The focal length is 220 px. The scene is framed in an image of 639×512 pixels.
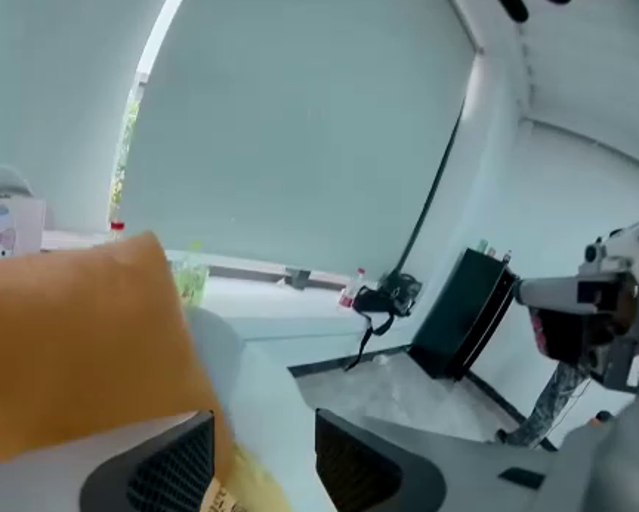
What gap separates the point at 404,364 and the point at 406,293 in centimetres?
65.3

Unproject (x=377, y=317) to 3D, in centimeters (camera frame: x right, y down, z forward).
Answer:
(33.7, 33.5, 124.9)

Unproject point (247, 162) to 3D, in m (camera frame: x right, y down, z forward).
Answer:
(-0.224, -0.321, 0.713)

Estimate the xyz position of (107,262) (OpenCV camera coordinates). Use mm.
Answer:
(-261, -4, 202)

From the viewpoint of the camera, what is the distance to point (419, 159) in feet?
4.362

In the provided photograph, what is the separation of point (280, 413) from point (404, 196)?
4.276 ft

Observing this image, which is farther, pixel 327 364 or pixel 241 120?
pixel 327 364

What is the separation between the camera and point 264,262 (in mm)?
893

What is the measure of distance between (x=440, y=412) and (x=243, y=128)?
6.018 ft

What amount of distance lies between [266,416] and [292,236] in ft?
2.249

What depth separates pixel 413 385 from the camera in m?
1.400

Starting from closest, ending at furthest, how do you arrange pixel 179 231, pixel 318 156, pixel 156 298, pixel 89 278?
1. pixel 89 278
2. pixel 156 298
3. pixel 179 231
4. pixel 318 156

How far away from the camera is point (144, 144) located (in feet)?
1.598

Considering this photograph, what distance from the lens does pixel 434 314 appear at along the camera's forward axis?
1761mm

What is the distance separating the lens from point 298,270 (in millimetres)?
1050

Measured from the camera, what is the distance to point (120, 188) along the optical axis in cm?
47.6

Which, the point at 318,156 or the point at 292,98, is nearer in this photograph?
the point at 292,98

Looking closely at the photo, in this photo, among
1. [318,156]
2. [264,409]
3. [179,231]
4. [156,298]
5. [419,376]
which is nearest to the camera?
[156,298]

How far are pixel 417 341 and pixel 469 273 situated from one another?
2.221ft

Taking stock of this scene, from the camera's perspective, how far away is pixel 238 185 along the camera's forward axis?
72.1 cm

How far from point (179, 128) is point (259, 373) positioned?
740 millimetres

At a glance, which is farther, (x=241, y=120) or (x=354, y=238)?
(x=354, y=238)

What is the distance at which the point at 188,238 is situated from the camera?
662 millimetres
